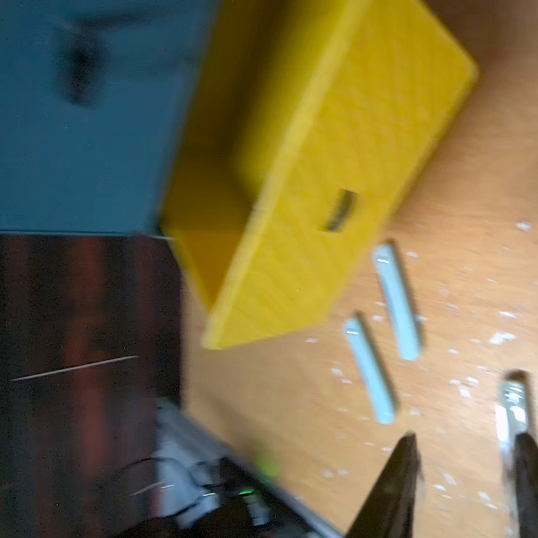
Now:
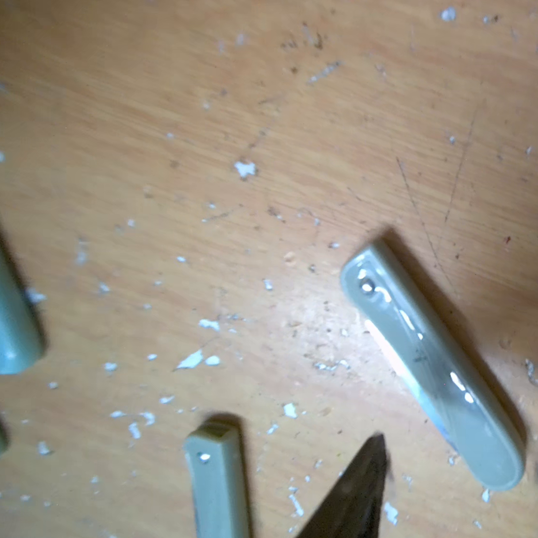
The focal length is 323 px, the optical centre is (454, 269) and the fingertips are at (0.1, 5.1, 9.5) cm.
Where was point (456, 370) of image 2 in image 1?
out of view
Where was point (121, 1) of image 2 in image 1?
[466, 173]
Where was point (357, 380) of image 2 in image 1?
out of view
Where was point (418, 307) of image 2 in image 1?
out of view
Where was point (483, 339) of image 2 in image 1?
out of view
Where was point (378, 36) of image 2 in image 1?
out of view
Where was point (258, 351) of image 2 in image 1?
[535, 324]
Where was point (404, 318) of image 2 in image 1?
out of view
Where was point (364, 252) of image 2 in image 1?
out of view
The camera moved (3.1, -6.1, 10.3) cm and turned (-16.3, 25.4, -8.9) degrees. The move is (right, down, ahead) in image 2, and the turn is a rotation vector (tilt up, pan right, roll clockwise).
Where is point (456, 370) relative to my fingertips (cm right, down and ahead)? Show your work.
Same point in image 1: out of view, so can't triangulate
Depth by eye ≈ 11.2 cm
Right of the camera ≈ 0.1 cm
Down from the camera ≈ 3.3 cm
From the fingertips = (right, down, depth) - fingertips = (0.1, 3.3, 11.2) - (0.1, 5.1, 9.5) = (0.0, -1.8, 1.7) cm
Between the fingers? no
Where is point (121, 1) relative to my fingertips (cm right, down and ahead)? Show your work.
Same point in image 1: (466, 173)
Lens distortion: small
Corrected for the turn = (466, 173) rotated by (16.3, -25.4, 8.9) degrees = (333, 37)
Parallax in x = 333 - 121 = 212 px
Pixels from centre = 333 - 454 = -121 px
Depth = (focal length × move right - pixels from centre × move ahead) / parallax = (323 × 3.1 - (-121) × 10.3) / 212 = (1001.3 - (-1246.3)) / 212 = 2247.6 / 212 = 10.6 cm
Right of the camera ≈ -11.0 cm
Down from the camera ≈ -8.2 cm
From the fingertips = (right, down, depth) - fingertips = (-11.0, -8.2, 10.6) - (0.1, 5.1, 9.5) = (-11.1, -13.3, 1.1) cm
Between the fingers? no
